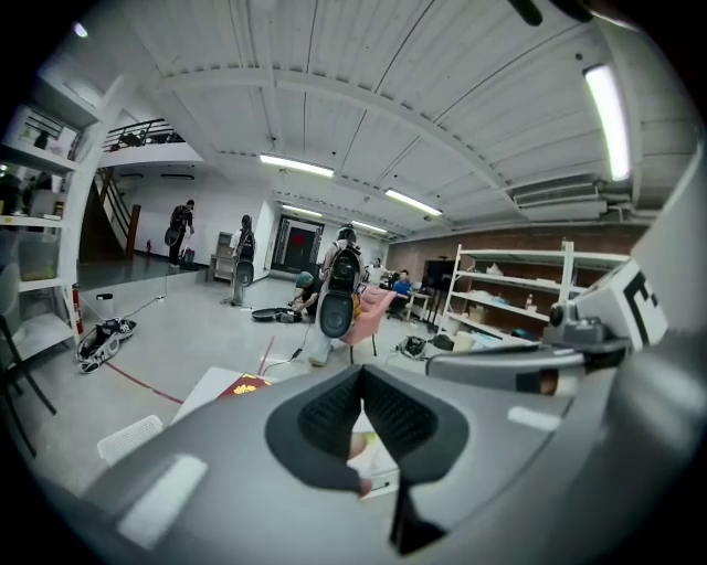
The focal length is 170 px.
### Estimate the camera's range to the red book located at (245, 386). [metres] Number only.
0.542

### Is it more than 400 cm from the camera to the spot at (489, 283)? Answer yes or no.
No

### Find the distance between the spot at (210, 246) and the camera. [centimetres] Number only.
343.7

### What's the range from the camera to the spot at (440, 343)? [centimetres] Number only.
269.5

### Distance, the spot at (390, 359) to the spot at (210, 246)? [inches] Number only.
191.3

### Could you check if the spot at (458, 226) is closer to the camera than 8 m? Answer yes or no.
Yes

